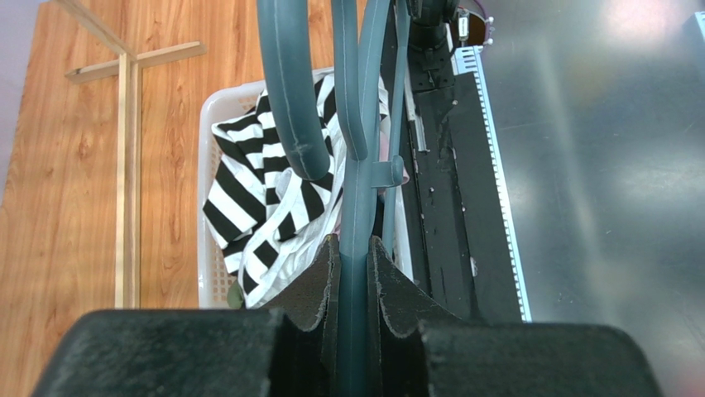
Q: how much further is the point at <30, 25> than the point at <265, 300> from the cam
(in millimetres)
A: 360 mm
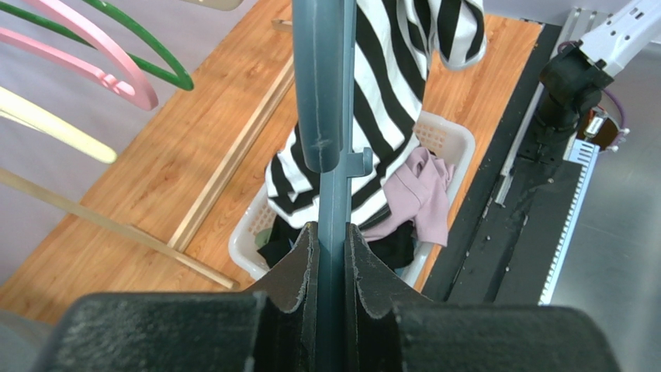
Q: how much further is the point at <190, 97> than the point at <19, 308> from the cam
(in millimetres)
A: 174 mm
